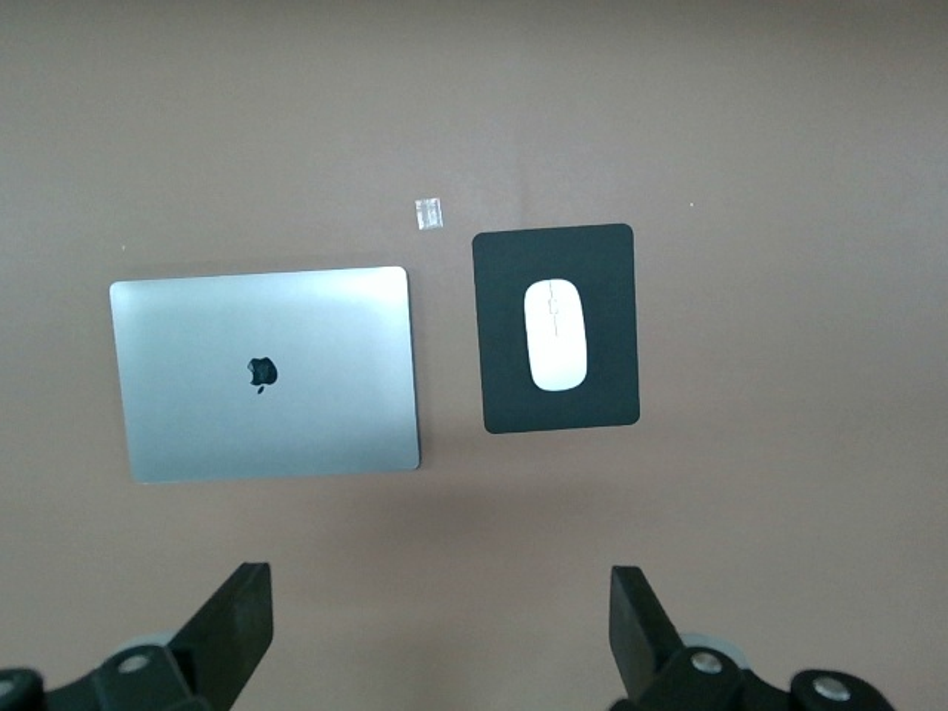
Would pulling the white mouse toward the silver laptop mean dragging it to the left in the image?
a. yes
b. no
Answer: a
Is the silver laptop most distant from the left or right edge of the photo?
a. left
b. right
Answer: b
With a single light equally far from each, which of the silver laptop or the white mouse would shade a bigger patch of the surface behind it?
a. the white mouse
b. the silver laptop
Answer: b
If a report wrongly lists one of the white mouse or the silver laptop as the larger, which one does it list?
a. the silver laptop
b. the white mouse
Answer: b
